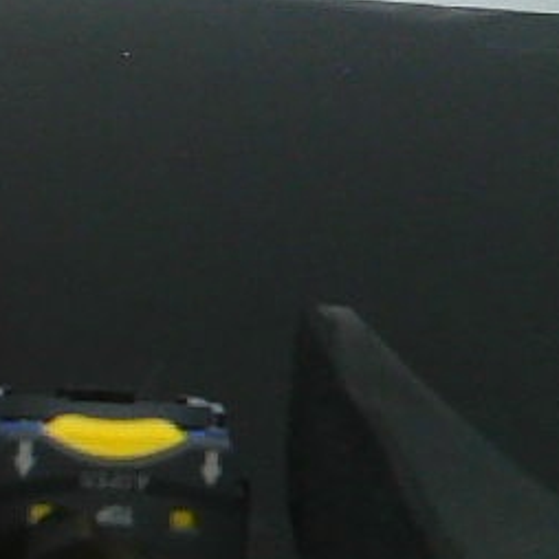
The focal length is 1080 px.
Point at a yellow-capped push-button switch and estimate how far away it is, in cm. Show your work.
Location: (106, 439)
Endpoints: (48, 434), (180, 441)
Size in the image = √((180 - 48)² + (441 - 434)²) = 132 px
Actual size ≈ 1.3 cm
Depth = focal length · actual size / size in the image = 1080 · 1.3 / 132 = 10.6 cm
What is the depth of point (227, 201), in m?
0.639
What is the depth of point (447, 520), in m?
0.077
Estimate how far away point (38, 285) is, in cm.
56.6
